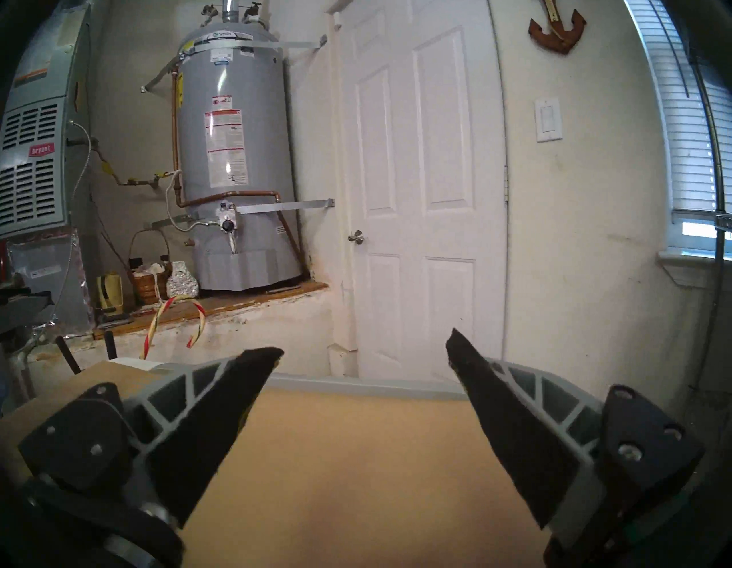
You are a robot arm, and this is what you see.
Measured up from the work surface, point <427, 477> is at 0.0 cm.
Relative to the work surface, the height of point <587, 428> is 13.0 cm.
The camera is 18.4 cm above the work surface.
